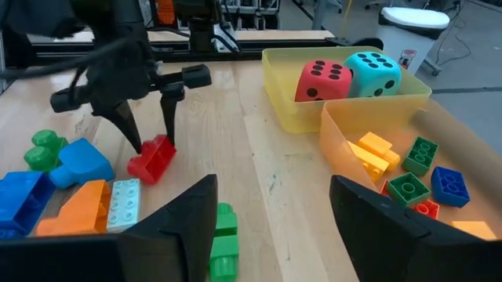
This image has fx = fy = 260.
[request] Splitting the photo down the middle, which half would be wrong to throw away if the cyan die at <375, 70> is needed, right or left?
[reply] right
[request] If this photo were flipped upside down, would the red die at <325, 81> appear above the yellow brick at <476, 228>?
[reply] no
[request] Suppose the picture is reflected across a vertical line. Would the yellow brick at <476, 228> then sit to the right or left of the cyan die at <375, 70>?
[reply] left
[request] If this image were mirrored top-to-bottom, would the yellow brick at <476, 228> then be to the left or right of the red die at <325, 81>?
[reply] right
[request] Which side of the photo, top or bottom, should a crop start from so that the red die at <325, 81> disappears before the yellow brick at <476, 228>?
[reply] top
